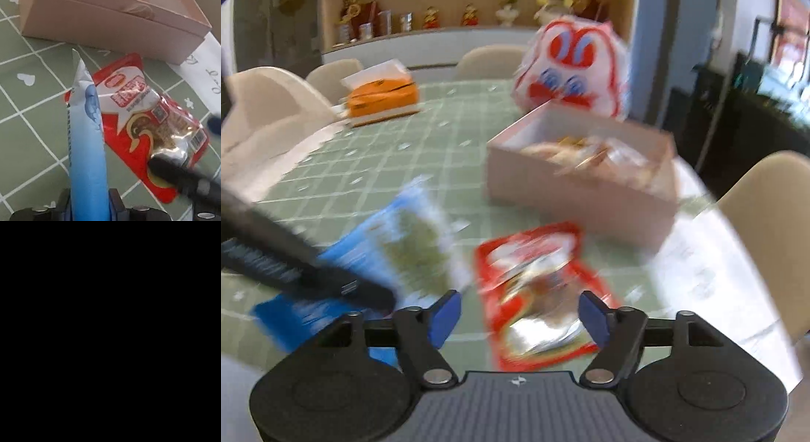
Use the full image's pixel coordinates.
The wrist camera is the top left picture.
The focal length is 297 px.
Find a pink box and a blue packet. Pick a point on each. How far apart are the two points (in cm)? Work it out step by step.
Pink box: at (110, 17), depth ≈ 26.3 cm
Blue packet: at (88, 164), depth ≈ 12.6 cm
Offset in the image plane ≈ 11.9 cm
Depth offset = 26.3 - 12.6 = 13.7 cm
Straight-line distance = √(offset in the image plane² + depth offset²) = √(11.9² + 13.7²) = 18.1 cm
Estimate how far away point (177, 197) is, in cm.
23.9
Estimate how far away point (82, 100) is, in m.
0.141
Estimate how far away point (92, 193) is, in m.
0.120
